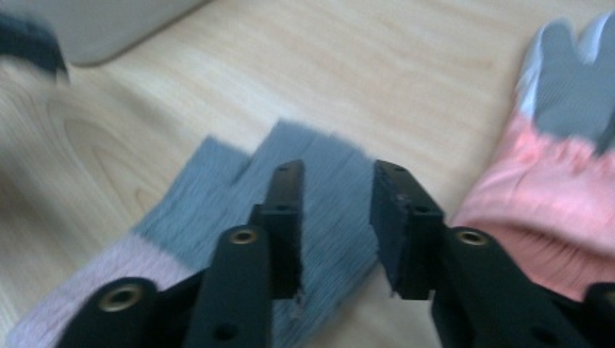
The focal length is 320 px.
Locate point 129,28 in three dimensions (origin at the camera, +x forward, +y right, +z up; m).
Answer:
(0.244, -0.138, 0.113)

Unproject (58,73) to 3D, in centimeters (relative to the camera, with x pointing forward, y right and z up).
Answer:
(13.5, -10.7, 4.3)

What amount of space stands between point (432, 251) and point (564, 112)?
0.14 m

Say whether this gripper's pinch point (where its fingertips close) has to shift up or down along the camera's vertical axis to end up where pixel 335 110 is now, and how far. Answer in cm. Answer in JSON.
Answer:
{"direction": "up", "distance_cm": 4.8}

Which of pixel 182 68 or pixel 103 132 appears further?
pixel 182 68

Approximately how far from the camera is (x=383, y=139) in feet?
0.64

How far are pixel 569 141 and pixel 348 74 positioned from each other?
0.442ft

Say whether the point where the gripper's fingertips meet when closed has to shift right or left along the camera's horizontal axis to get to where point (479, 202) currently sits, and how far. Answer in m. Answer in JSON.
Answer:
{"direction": "right", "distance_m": 0.065}

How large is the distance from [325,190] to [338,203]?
1.0 cm

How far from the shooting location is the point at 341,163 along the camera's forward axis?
0.17m

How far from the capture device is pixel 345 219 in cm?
14.7

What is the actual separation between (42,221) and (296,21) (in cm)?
22.7

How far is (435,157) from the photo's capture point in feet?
0.60

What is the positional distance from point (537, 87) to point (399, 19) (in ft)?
0.42

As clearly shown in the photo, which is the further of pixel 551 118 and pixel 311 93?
pixel 311 93

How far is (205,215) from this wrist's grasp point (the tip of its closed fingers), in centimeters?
6.6

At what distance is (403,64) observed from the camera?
0.23 meters

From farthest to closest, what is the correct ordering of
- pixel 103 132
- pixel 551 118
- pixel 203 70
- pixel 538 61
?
pixel 203 70, pixel 103 132, pixel 538 61, pixel 551 118

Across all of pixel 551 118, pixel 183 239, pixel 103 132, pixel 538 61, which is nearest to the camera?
pixel 183 239

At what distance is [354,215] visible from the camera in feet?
0.49

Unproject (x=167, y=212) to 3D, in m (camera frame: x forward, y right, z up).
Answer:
(0.143, -0.063, -0.018)

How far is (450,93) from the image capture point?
0.691 ft

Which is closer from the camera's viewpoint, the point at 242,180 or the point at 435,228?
the point at 435,228

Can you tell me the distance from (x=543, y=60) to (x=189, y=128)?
22.4 cm

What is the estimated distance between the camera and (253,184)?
0.522 feet

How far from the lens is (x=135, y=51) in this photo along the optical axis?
0.25 metres

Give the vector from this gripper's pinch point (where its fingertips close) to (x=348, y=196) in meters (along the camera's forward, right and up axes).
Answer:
(0.046, 0.012, -0.005)
